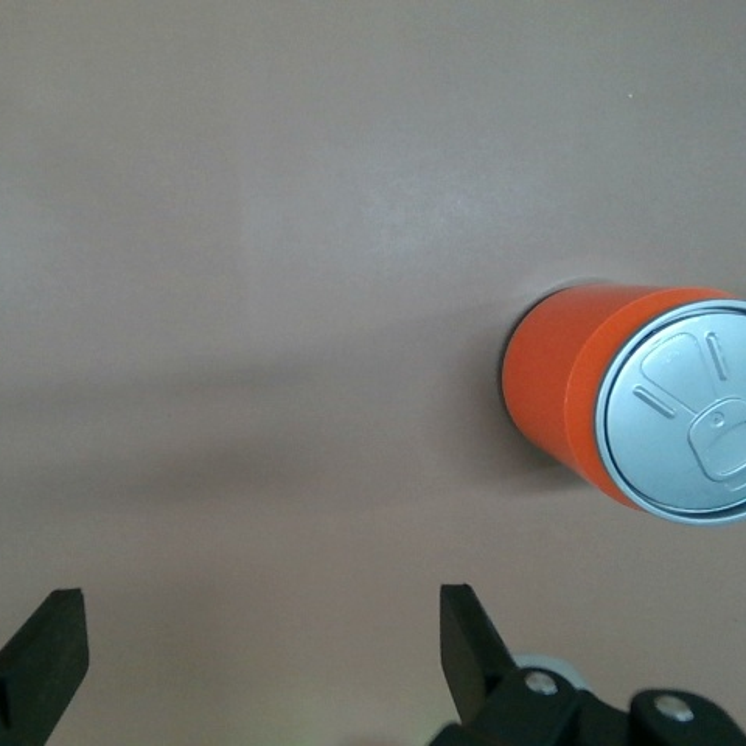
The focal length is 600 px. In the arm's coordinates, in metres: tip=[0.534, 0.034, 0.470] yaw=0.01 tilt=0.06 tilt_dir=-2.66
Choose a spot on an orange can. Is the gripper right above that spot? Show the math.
Orange can: pixel (650, 407)
Spot straight below the gripper: (314, 366)
Error right in the picture ~ 0.243 m
Error up in the picture ~ -0.003 m
Picture right, in the arm's axes = (cos(yaw), sin(yaw)) = (cos(0.01), sin(0.01)) = (1.000, 0.010)
Picture up, in the arm's axes = (-sin(yaw), cos(yaw)) = (-0.010, 1.000)
Move = error right * picture right + error up * picture up = 0.243 * (1.000, 0.010) + (-0.003) * (-0.010, 1.000) = (0.243, -0.001) m
Target = tip + move = (0.534, 0.034) + (0.243, -0.001) = (0.777, 0.033) m
Distance to move = sqrt(0.243**2 + (-0.001)**2) = 0.243 m
Lined up (within 0.02 m)? 0.243 >= 0.02, so no
